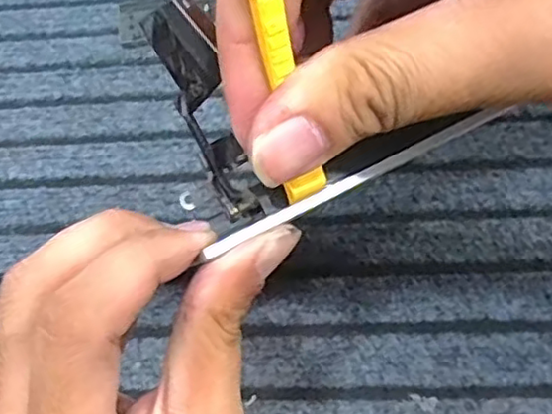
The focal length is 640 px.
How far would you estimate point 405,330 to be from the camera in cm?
35.3

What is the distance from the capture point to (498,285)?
0.37 m

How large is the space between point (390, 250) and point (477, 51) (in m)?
0.25

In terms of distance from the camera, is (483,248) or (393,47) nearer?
(393,47)

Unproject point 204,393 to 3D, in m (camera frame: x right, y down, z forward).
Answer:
(-0.019, 0.050, 0.168)

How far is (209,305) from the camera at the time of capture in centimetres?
16.5

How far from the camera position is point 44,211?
1.262 feet

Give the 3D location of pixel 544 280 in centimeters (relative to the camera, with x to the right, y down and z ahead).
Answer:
(14.2, 4.2, 37.6)

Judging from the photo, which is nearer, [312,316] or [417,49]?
[417,49]

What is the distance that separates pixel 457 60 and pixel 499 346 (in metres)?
0.25

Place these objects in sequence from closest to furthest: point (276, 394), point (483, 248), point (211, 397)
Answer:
point (211, 397) → point (276, 394) → point (483, 248)

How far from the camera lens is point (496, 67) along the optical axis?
0.14m

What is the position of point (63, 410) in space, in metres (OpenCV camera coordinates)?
(-0.048, 0.046, 0.137)

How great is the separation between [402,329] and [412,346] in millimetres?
11

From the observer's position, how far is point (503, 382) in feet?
1.11

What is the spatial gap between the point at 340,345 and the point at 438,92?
0.22 meters

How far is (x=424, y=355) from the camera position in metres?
0.34

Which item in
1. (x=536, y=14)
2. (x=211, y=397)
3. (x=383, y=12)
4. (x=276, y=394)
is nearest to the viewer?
(x=536, y=14)

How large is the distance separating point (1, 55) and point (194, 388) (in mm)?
387

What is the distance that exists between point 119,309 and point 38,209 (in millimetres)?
265

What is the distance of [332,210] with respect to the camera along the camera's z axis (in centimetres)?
39.4

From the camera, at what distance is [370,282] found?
36.9 cm
